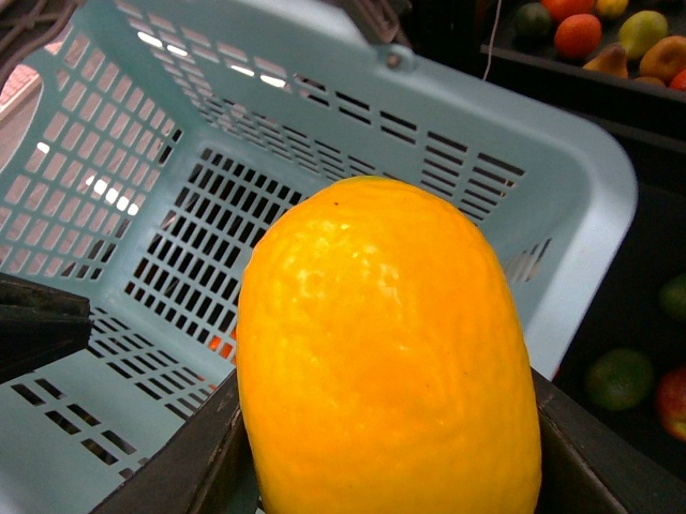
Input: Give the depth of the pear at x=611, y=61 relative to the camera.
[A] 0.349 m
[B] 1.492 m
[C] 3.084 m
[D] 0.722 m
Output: D
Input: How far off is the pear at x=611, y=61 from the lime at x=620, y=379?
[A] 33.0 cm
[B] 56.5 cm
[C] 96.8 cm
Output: B
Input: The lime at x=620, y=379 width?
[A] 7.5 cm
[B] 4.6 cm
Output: A
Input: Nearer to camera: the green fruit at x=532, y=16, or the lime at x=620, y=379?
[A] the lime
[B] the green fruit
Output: A
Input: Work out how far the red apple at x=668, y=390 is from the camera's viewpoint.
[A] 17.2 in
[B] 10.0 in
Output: A
